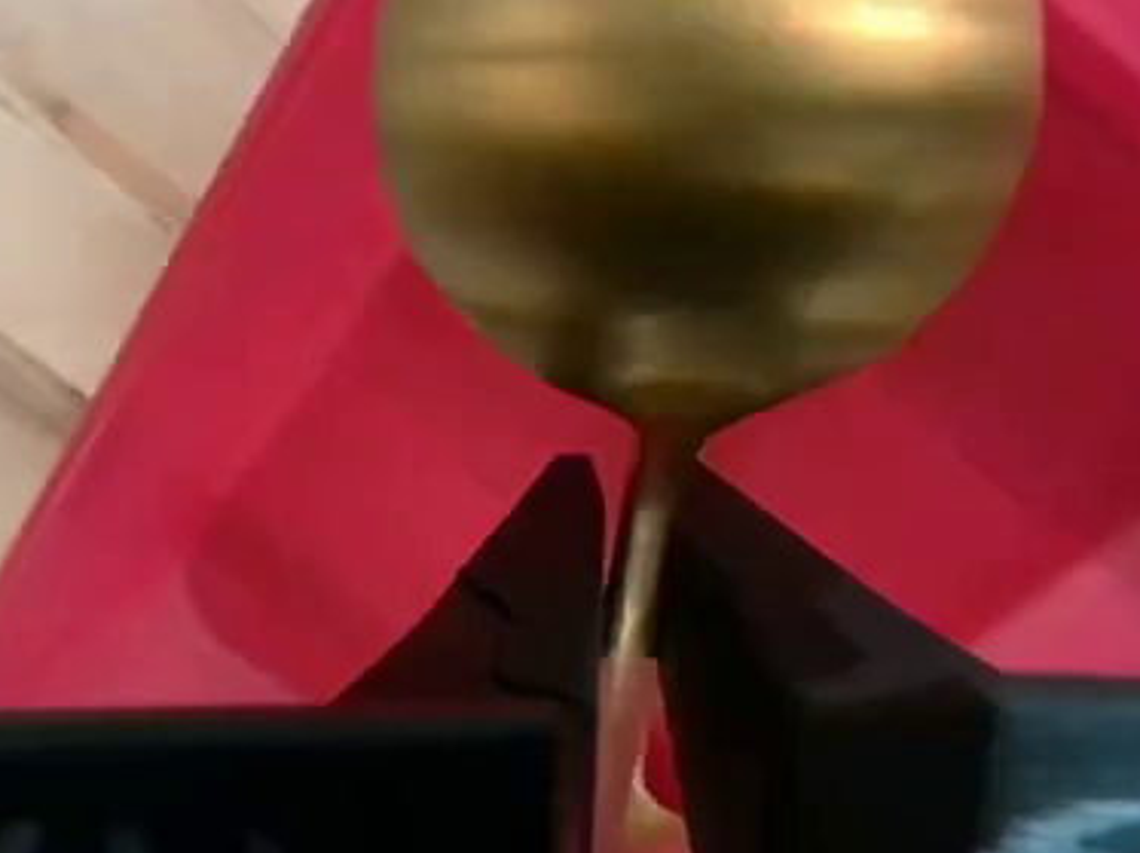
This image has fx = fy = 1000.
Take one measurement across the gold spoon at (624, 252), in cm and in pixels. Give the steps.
Real span ~ 4.0 cm
Edges: (376, 104), (830, 375)
Apparent span = sqrt((830 - 376)**2 + (375 - 104)**2) = 529 px
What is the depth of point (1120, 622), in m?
0.147
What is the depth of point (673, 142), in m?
0.066
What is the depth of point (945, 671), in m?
0.061
